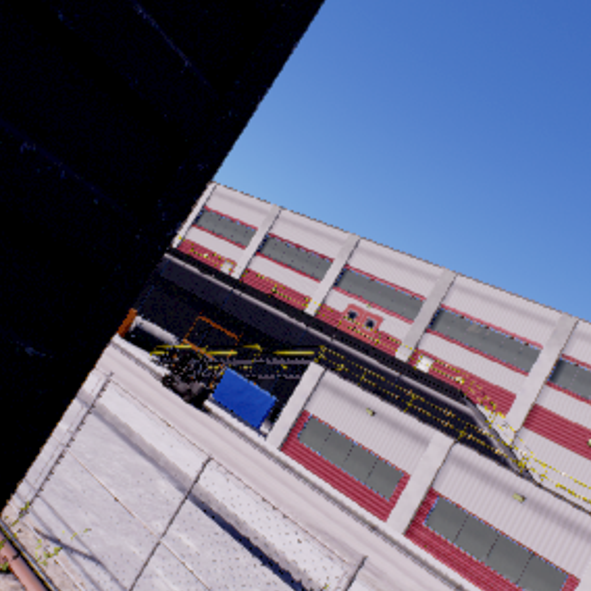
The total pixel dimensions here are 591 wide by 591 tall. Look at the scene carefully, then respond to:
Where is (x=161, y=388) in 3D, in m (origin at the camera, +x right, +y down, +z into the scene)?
(-6.73, 4.70, 33.19)

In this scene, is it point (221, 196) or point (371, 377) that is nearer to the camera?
point (371, 377)

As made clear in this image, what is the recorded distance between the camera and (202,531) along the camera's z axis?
14.0 metres

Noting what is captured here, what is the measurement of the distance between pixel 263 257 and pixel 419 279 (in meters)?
13.2

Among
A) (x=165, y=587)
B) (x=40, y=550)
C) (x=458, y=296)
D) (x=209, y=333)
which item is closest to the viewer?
(x=40, y=550)

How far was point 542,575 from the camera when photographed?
27455mm

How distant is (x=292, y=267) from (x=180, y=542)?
126ft

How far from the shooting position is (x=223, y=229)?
55543 mm

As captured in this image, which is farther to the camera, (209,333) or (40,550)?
(209,333)

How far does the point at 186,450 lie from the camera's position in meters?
19.0

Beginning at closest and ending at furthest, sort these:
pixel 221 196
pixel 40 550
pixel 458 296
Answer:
pixel 40 550 < pixel 458 296 < pixel 221 196

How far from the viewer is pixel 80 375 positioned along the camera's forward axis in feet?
7.52

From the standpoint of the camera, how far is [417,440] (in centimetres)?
3206

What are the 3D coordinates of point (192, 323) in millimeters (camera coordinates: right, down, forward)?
(-8230, 2337, 52839)

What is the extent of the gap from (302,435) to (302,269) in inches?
685

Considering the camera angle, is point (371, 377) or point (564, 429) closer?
point (564, 429)

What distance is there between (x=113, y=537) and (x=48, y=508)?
1191 mm

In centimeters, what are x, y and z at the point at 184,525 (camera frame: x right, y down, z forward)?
(-230, 476, 1367)

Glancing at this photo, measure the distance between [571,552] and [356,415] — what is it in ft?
37.4

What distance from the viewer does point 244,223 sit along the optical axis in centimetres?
5452

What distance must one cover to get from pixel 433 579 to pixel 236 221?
118 feet

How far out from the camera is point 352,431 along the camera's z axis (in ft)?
111

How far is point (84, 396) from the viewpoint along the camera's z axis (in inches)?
742
